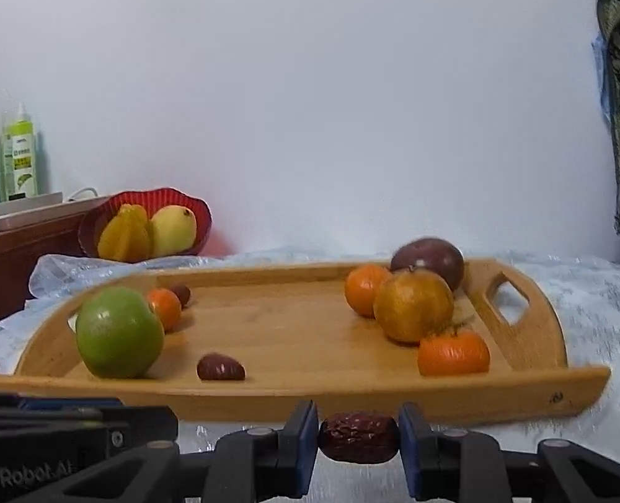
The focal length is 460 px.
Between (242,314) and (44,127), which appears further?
(44,127)

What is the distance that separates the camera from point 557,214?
2.322ft

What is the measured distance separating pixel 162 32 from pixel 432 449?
87.6cm

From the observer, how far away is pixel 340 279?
0.446m

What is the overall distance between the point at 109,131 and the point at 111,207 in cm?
18.8

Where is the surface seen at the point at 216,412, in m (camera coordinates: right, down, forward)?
(-0.048, 0.079, 0.217)

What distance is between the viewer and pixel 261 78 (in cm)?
75.9

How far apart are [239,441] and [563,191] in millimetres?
768

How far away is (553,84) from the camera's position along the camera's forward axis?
0.668 meters

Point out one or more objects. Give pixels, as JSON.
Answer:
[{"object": "small orange fruit", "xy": [164, 308]}, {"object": "red bowl", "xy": [139, 197]}]

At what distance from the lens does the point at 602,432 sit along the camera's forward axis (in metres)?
0.183

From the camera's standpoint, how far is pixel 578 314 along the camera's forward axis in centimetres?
33.0

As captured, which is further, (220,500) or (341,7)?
(341,7)

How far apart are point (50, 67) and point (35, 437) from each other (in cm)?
100.0

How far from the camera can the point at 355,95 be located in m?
0.737

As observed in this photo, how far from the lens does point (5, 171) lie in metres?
0.715

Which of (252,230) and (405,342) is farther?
(252,230)

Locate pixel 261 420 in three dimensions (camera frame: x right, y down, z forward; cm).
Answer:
(-2.5, 8.3, 21.6)
